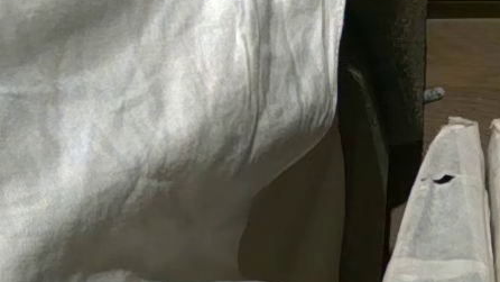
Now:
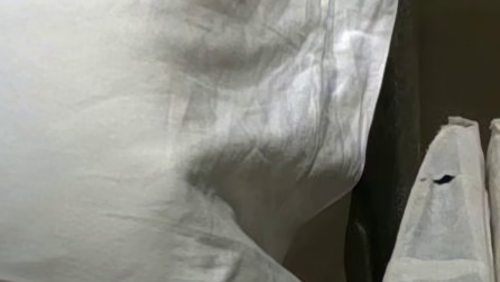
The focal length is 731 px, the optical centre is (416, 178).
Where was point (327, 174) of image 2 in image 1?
[280, 143]
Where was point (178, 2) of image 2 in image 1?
out of view
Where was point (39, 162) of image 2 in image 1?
out of view
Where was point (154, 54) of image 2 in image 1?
out of view
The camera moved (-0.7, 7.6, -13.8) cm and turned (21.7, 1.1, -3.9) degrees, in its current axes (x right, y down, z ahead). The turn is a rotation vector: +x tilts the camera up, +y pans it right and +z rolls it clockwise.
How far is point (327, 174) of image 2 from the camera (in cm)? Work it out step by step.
Same point in image 1: (280, 143)
Lens distortion: small
With the camera's turn undone = (280, 143) rotated by (-21.7, -1.1, 3.9) degrees = (251, 419)
Disparity in y = 419 − 174 = 245 px
Pixels from centre = 419 − 178 = 241 px
Depth = (focal length × move down − pixels from centre × move ahead) ÷ disparity = (731 × 7.6 − 241 × (-13.8)) ÷ 245 = (5555.6 − (-3325.8)) ÷ 245 = 8881.4 ÷ 245 = 36.3 cm
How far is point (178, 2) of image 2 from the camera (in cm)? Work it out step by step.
Same point in image 1: out of view, so can't triangulate
Depth ≈ 30.0 cm
